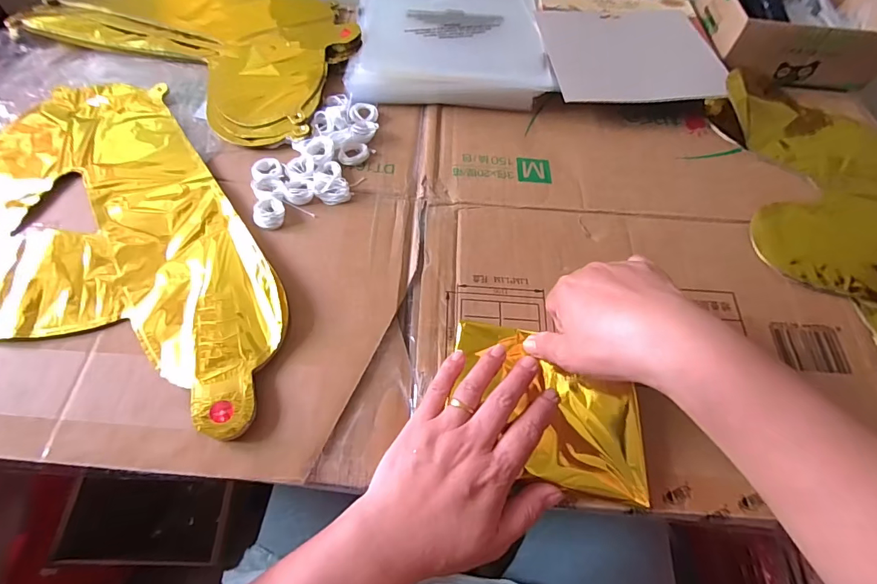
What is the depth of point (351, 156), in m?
0.43
